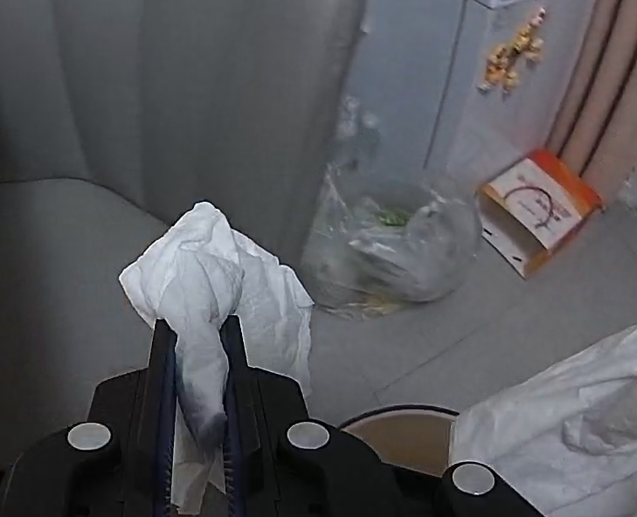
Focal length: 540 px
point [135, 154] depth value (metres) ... 0.54
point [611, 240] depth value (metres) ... 1.23
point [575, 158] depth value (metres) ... 1.21
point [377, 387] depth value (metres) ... 0.95
